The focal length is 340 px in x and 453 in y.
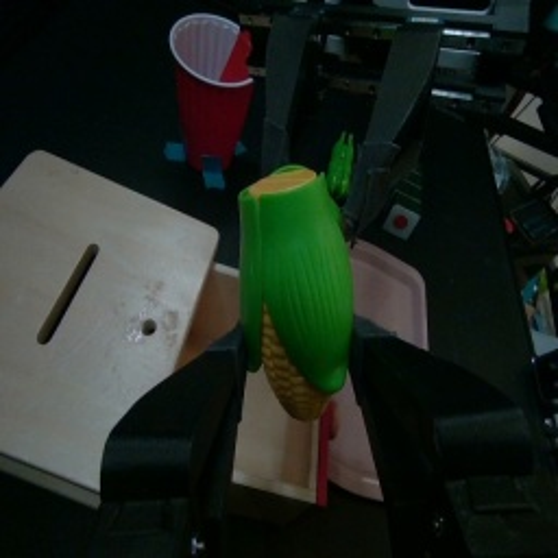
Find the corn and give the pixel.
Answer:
[295, 286]

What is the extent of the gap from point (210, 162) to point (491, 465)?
384 mm

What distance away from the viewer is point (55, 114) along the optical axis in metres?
0.394

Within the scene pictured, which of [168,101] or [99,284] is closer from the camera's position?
[99,284]

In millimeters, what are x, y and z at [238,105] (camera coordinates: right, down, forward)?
(-45, -144, 371)

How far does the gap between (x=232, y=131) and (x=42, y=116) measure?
0.716 feet

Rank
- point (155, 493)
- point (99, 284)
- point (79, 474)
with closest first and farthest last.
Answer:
1. point (155, 493)
2. point (79, 474)
3. point (99, 284)

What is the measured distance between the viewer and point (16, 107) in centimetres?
38.4

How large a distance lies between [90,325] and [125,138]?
253 mm

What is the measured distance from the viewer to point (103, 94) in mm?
428

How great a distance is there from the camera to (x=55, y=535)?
22.9 cm

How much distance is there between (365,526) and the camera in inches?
10.75

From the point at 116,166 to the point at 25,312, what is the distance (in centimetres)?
21.1

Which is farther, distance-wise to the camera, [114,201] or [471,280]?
[471,280]

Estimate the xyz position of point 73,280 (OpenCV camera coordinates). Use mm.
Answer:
(-137, -1, 225)

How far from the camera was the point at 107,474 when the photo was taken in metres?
0.070

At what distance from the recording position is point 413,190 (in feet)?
1.380

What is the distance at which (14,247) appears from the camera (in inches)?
8.79
